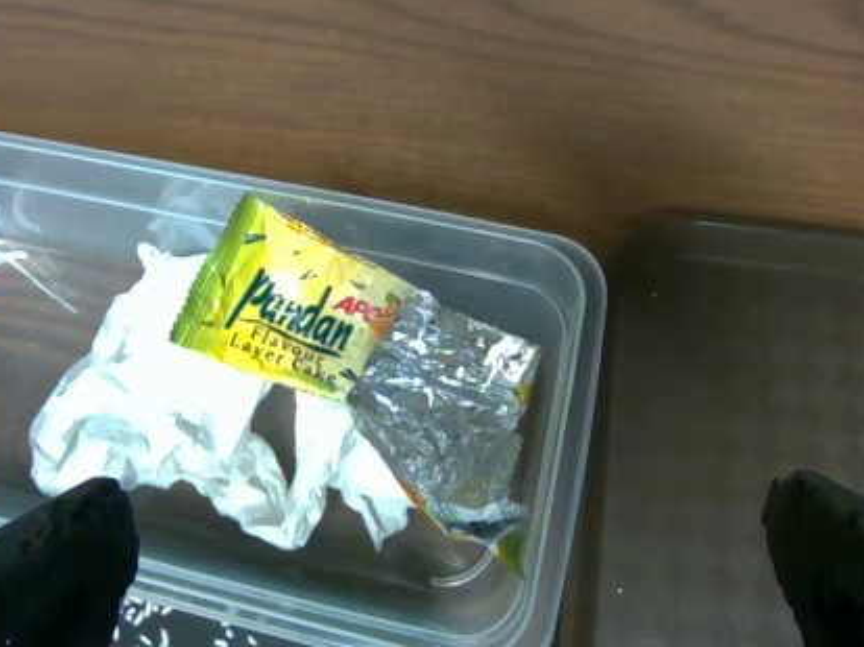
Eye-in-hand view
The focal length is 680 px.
- i need the depth for the small yellow-green snack packet
Round it.
- approx. 24 cm
- i need the depth for the crumpled white paper napkin
Round it.
- approx. 25 cm
- How wide is the small yellow-green snack packet from the gripper's point of view? Round it.
- approx. 6 cm
